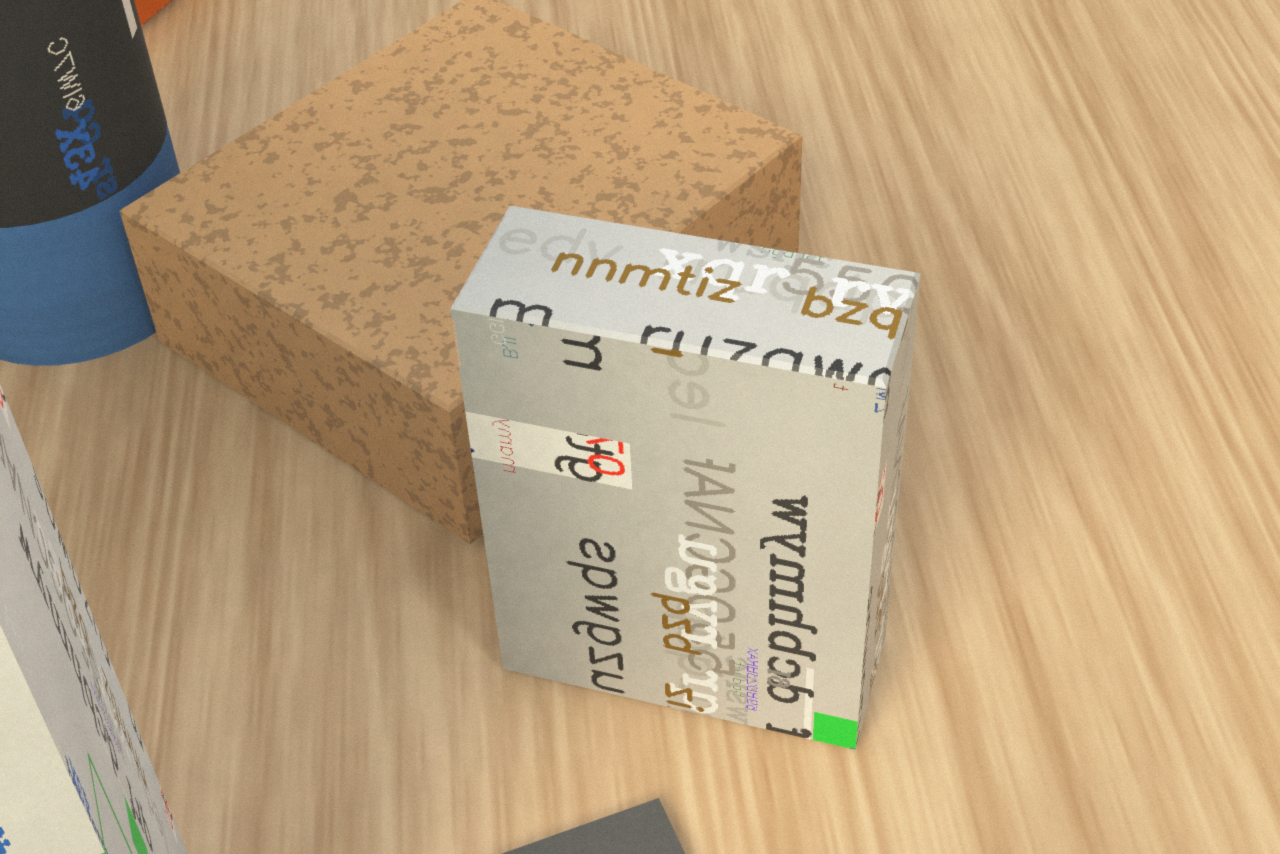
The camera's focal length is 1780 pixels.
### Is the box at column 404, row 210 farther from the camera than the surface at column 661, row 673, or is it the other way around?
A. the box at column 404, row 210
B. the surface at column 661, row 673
A

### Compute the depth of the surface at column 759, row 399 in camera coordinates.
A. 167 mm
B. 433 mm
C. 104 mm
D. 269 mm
D

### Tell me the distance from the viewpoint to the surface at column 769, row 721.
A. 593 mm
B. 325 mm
B

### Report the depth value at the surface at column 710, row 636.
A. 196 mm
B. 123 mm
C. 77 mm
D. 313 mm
D

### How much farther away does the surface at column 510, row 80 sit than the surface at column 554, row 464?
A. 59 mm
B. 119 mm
B

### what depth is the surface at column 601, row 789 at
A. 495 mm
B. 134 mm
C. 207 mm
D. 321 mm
D

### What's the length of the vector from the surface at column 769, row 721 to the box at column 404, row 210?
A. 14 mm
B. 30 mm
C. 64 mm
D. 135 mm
D

